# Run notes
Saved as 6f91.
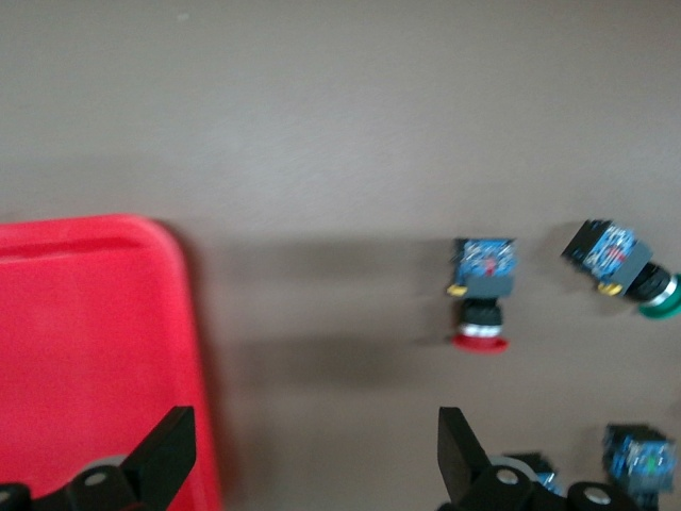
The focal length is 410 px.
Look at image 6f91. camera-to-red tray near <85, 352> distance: 29 cm.
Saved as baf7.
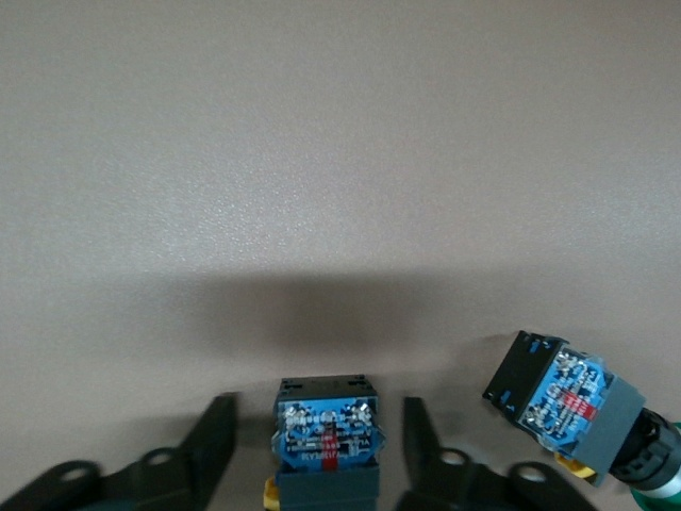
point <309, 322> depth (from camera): 16 cm.
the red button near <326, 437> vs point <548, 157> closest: The red button near <326, 437>.
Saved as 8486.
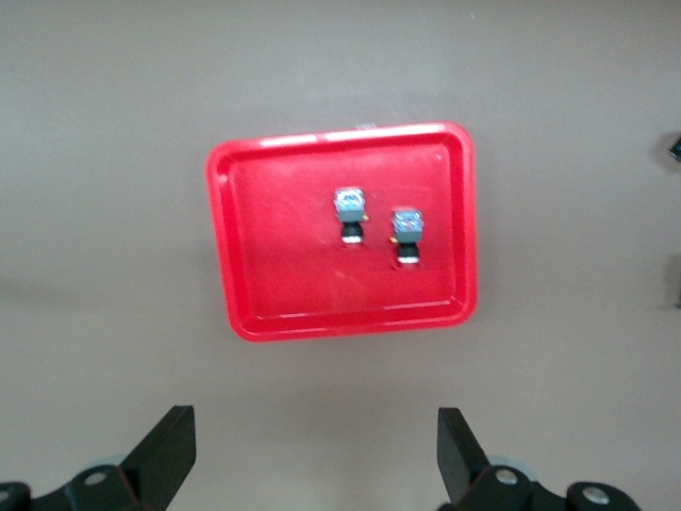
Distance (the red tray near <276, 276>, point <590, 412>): 51 cm.
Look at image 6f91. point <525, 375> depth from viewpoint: 32 cm.
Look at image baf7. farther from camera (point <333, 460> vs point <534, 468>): Point <333, 460>.
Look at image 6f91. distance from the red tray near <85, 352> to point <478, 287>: 28 cm.
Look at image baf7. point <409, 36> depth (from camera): 17 cm.
